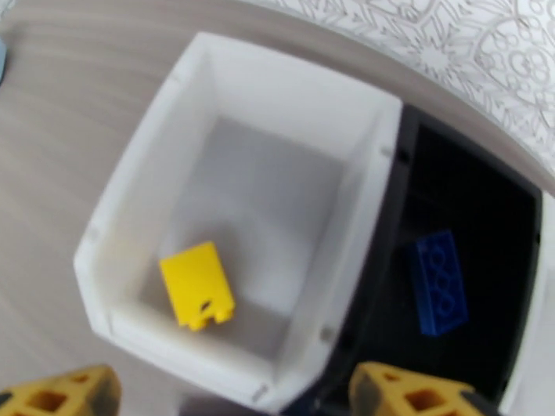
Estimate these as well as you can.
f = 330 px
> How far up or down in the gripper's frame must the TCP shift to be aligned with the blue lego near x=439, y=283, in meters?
The gripper should go 0.035 m down.
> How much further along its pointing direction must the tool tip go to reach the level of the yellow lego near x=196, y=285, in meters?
Still 0.085 m.
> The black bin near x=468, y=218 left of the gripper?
No
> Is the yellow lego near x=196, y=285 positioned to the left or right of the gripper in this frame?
Left, judging by the image.
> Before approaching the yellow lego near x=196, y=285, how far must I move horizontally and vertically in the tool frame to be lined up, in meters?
You'd move 0.026 m left and 0.027 m down.
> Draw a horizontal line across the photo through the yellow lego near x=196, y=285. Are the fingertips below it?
Yes.
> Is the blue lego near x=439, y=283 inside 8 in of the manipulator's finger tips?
Yes
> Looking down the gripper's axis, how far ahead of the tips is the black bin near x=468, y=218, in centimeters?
Something like 11.9 cm.
